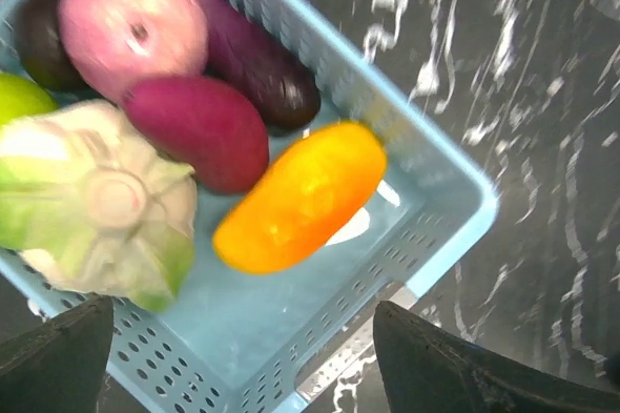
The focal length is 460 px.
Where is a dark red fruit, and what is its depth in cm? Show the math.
Position in the image: (206, 128)
Edge pixels: (174, 158), (233, 88)
Apparent size = √((233 - 174)² + (158 - 88)²) = 92 px
Real size ≈ 4.8 cm
Distance from the camera = focal length × real size / apparent size = 460 × 4.8 / 92 = 24.0 cm
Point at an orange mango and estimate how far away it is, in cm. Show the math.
Position in the image: (300, 200)
Edge pixels: (235, 268), (371, 131)
Apparent size = √((371 - 235)² + (268 - 131)²) = 193 px
Real size ≈ 11.3 cm
Distance from the camera = focal length × real size / apparent size = 460 × 11.3 / 193 = 26.9 cm
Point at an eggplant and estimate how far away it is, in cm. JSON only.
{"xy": [259, 64], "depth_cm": 26.5}
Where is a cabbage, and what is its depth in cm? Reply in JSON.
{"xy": [95, 205], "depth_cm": 23.4}
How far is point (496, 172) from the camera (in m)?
0.298
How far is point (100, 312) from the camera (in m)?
0.138
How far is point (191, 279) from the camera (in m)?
0.322
